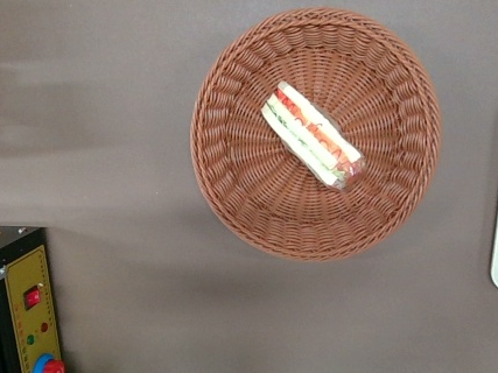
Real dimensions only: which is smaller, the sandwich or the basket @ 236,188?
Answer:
The sandwich
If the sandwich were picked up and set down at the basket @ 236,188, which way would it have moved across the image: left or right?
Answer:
Left
